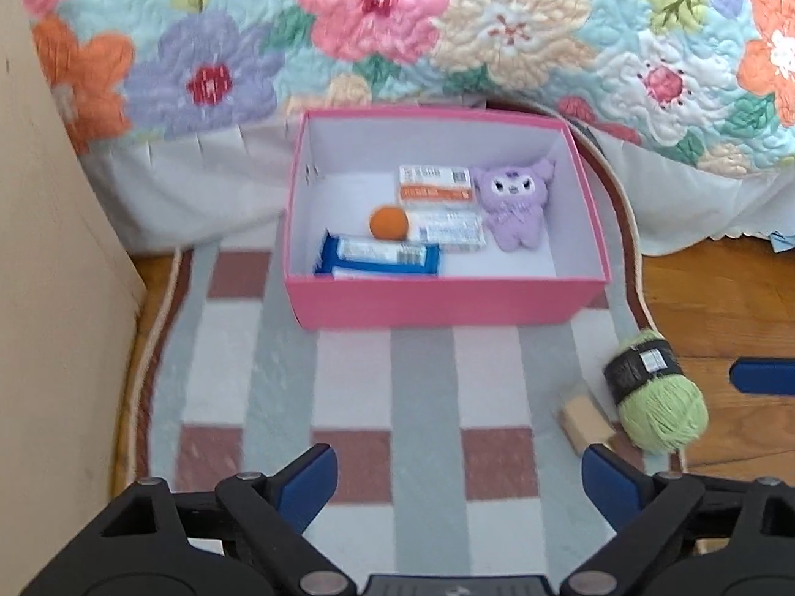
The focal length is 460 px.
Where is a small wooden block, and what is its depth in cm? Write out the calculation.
Pixel: (583, 422)
Endpoints: (565, 434), (603, 415)
Size in pixels = sqrt((603 - 565)**2 + (434 - 415)**2) = 42 px
Real size ~ 4.1 cm
Distance from the camera = focal length * real size / size in pixels = 460 * 4.1 / 42 = 44.9 cm
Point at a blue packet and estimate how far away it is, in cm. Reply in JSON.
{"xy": [381, 256], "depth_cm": 46.0}
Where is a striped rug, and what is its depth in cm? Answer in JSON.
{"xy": [426, 395], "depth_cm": 43.8}
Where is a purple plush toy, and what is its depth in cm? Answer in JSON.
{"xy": [516, 206], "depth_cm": 49.3}
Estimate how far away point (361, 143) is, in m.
0.463
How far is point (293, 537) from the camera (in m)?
0.074
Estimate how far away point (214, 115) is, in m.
0.374
